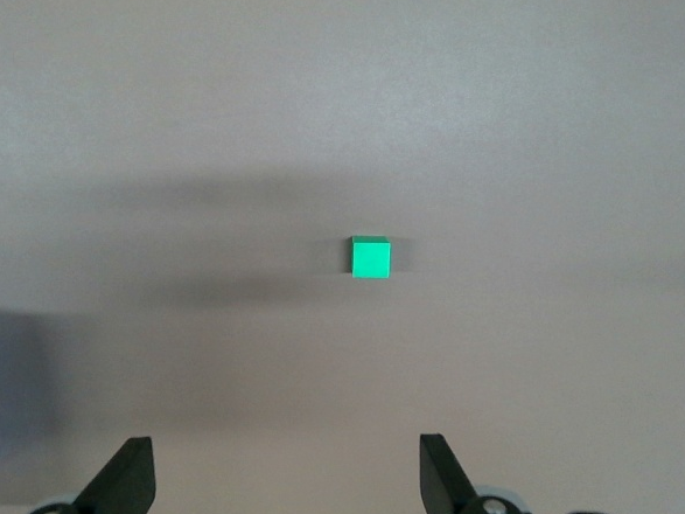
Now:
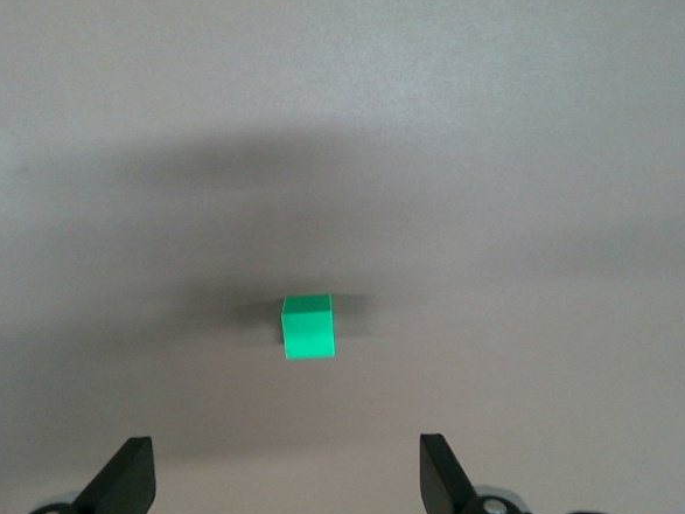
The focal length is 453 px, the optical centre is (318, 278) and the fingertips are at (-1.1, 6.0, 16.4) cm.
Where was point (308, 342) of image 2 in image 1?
[371, 265]
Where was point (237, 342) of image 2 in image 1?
[311, 268]
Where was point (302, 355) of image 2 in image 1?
[365, 275]
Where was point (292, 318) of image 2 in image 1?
[361, 246]
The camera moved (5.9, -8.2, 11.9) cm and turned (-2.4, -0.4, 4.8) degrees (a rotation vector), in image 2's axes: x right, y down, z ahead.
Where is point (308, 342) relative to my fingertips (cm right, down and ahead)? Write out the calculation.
In image 1: (371, 265)
Lens distortion: small
Corrected for the turn = (371, 265) rotated by (2.4, 0.4, -4.8) degrees = (372, 241)
Shift in y = 241 - 342 = -101 px
Pixels from centre = 241 - 278 = -37 px
Depth = (focal length × move down - pixels from centre × move ahead) / shift = (453 × (-8.2) - (-37) × 11.9) / (-101) = (-3714.6 - (-440.3)) / (-101) = -3274.3 / (-101) = 32.4 cm
Right of the camera = (x - centre x) × depth / focal length = (308 - 318) × 32.4 / 453 = -0.7 cm
Down from the camera = (y - centre y) × depth / focal length = (342 - 278) × 32.4 / 453 = 4.6 cm
Offset = (right, down, depth) - fingertips = (-0.7, 4.6, 32.4) - (-1.1, 6.0, 16.4) = (0.4, -1.4, 16.0) cm
Between the fingers? no
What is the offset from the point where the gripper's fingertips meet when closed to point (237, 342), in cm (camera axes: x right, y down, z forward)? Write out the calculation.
In image 1: (311, 268)
Lens distortion: small
Corrected for the turn = (311, 268) rotated by (2.4, 0.4, -4.8) degrees = (313, 250)
Shift in y = 250 - 342 = -92 px
Pixels from centre = 250 - 278 = -28 px
Depth = (focal length × move down - pixels from centre × move ahead) / shift = (453 × (-8.2) - (-28) × 11.9) / (-92) = (-3714.6 - (-333.2)) / (-92) = -3381.4 / (-92) = 36.8 cm
Right of the camera = (x - centre x) × depth / focal length = (237 - 318) × 36.8 / 453 = -6.6 cm
Down from the camera = (y - centre y) × depth / focal length = (342 - 278) × 36.8 / 453 = 5.2 cm
Offset = (right, down, depth) - fingertips = (-6.6, 5.2, 36.8) - (-1.1, 6.0, 16.4) = (-5.5, -0.8, 20.4) cm
Between the fingers? no
